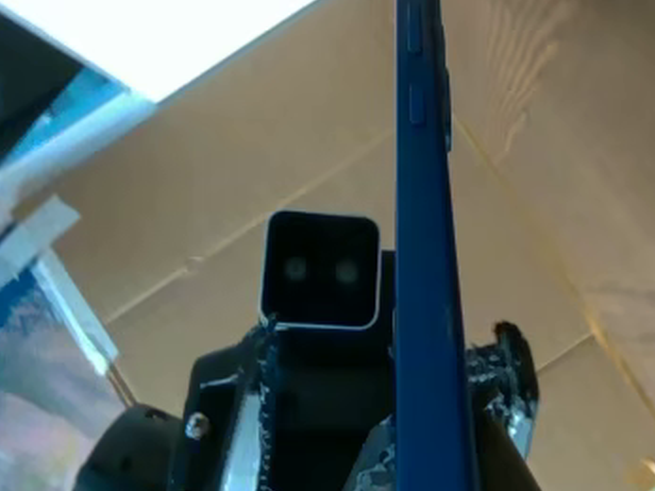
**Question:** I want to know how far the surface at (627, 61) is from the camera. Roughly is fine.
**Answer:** 30 cm

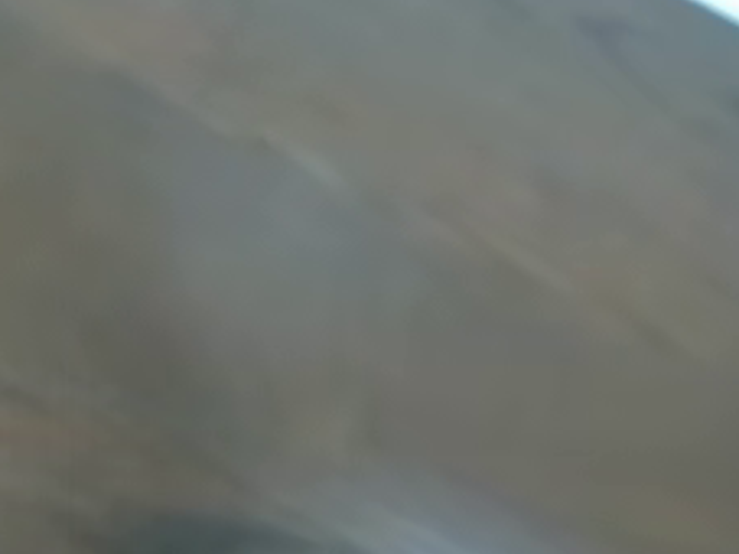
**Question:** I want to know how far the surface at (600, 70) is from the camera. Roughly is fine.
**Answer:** 67 cm

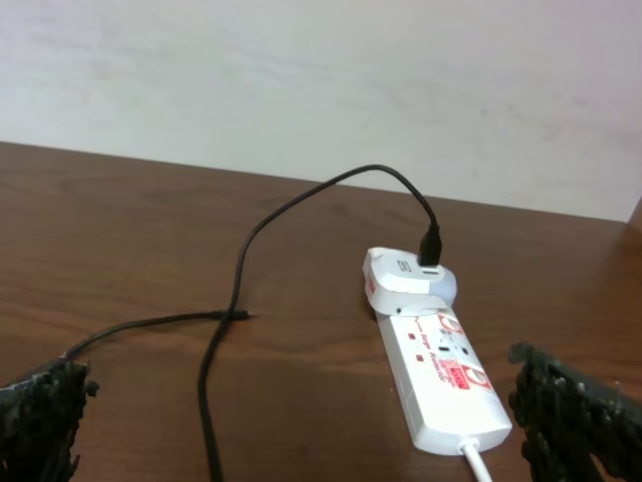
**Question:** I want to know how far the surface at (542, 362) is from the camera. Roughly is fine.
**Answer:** 9 cm

